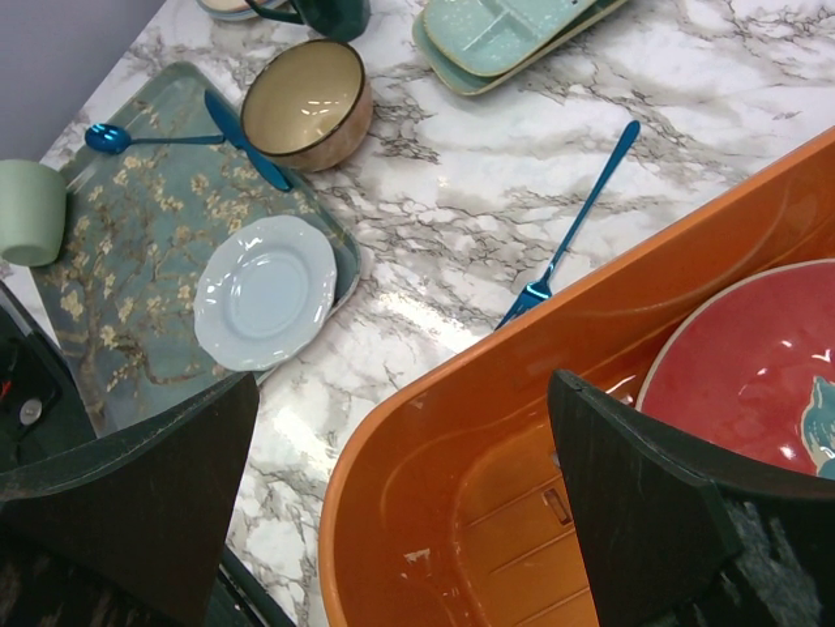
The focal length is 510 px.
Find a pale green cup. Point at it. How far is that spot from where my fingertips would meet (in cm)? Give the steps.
Where the fingertips would meet: at (400, 384), depth ≈ 14.9 cm
Pale green cup: at (33, 190), depth ≈ 58.5 cm
Ahead = object depth − fingertip depth = 58.5 − 14.9 = 43.6 cm
Right of the fingertips ≈ -44.3 cm
Down from the fingertips ≈ -16.6 cm
Total distance = √(ahead² + right² + down²) = √(43.6² + (-44.3)² + (-16.6)²) = 64.3 cm
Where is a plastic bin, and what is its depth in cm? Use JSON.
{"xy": [448, 529], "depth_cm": 32.7}
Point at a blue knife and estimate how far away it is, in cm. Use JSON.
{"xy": [222, 114], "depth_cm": 58.6}
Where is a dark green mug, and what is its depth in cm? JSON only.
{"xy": [341, 20], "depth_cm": 52.2}
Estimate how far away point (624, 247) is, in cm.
39.0
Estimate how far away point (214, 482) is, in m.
0.12
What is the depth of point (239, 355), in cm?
44.7
